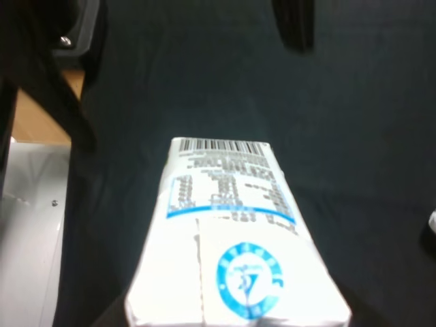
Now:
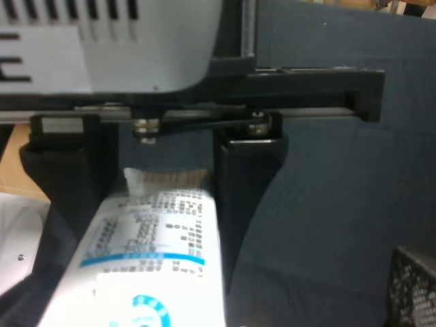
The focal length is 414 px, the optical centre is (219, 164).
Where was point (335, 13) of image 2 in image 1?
out of view
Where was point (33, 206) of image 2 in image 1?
[59, 153]
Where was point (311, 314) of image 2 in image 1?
[344, 227]
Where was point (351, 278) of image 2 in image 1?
[384, 188]
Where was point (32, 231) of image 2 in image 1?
[60, 177]
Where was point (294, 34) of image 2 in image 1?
out of view
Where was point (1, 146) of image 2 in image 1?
[12, 93]
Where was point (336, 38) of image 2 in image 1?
out of view
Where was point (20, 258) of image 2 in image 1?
[54, 204]
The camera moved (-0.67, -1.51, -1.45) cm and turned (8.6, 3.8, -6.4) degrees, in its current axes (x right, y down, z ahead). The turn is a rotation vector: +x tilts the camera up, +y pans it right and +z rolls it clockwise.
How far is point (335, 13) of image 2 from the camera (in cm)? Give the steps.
Same point in image 1: out of view, so can't triangulate
Depth: about 47.5 cm
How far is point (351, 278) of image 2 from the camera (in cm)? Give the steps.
Same point in image 1: (384, 188)
Lens distortion: small
Without the rotation = (384, 188) rotated by (-8.6, -3.8, 6.4) degrees = (349, 267)
Parallax in y = 267 - 278 = -11 px
Pixels from centre = 267 - 164 = 103 px
Depth = (focal length * move down - pixels from centre * move ahead) / parallax = (414 * (-1.51) - 103 * (-1.45)) / (-11) = (-625.14 - (-149.35)) / (-11) = -475.79 / (-11) = 43.3 cm
